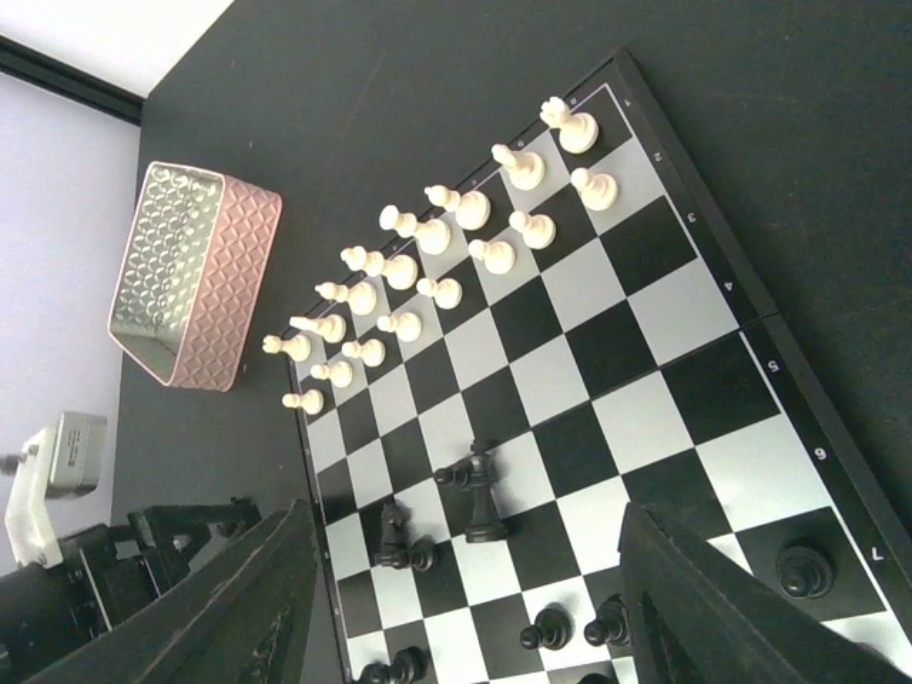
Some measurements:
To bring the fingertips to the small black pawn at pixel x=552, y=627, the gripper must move 37 mm right, 130 mm down and 81 mm forward.
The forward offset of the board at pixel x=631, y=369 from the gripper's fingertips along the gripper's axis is 126 mm.
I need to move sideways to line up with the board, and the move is 68 mm right.
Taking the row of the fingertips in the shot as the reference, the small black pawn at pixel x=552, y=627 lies below it.
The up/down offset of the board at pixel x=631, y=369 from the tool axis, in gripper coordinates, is 36 mm down.
